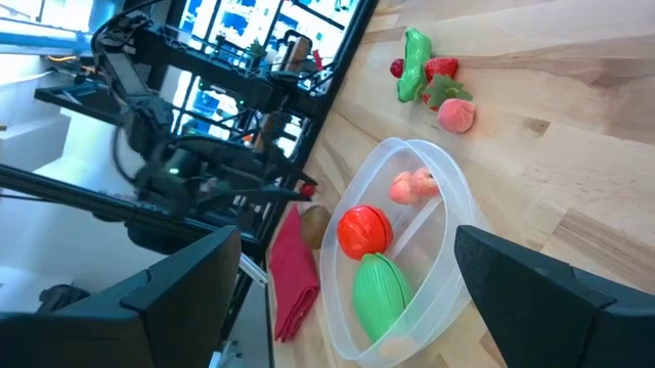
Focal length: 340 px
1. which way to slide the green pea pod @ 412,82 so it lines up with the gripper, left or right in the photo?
left
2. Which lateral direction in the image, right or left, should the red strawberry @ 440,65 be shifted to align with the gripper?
left
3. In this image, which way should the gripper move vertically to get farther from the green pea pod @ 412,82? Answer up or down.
down
